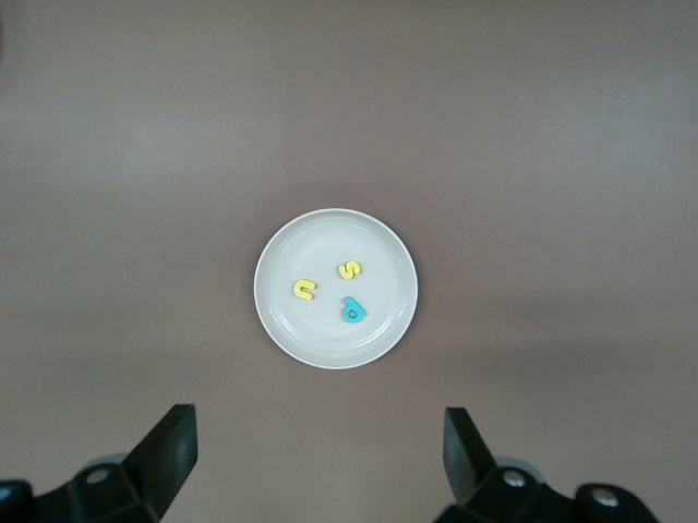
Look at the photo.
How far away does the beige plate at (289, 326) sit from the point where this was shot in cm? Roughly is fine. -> 53 centimeters
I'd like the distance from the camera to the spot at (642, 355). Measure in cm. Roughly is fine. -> 53 centimeters
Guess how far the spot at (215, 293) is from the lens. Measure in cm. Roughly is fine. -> 54 centimeters
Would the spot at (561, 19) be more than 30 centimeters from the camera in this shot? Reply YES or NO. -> YES
